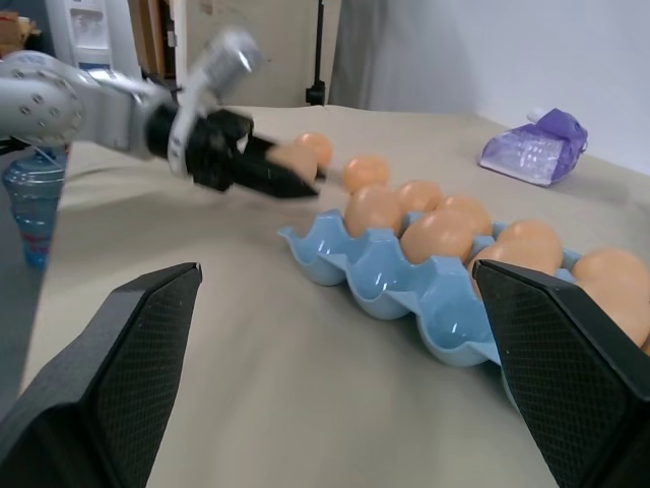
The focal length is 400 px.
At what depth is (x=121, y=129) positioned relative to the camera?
0.30 metres

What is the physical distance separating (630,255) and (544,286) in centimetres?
21.3

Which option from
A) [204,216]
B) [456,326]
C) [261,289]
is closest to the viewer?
[456,326]

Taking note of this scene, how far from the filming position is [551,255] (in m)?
0.24

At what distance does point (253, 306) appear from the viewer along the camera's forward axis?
233 mm

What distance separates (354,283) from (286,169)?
10.8 cm

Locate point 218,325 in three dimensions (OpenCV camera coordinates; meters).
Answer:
(-0.054, 0.045, 0.216)

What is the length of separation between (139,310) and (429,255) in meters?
0.20

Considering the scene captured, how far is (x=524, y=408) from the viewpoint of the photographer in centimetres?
8.1

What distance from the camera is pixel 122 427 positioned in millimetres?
63

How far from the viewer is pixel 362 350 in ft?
0.69

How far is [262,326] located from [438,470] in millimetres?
109

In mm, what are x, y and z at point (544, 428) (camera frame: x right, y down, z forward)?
(42, 35, 74)

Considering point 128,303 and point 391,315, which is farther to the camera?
point 391,315

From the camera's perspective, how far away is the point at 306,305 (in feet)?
0.79

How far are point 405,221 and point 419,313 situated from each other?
0.349 ft

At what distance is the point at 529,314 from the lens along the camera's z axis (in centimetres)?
7.9

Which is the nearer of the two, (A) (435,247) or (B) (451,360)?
(B) (451,360)

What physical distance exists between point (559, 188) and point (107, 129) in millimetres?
522

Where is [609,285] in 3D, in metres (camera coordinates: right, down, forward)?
(0.153, 0.023, 0.207)

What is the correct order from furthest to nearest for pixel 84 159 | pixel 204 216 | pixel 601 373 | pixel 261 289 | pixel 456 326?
1. pixel 84 159
2. pixel 204 216
3. pixel 261 289
4. pixel 456 326
5. pixel 601 373

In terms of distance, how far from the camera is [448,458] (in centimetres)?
16.3

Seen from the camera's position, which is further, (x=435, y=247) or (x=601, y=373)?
(x=435, y=247)
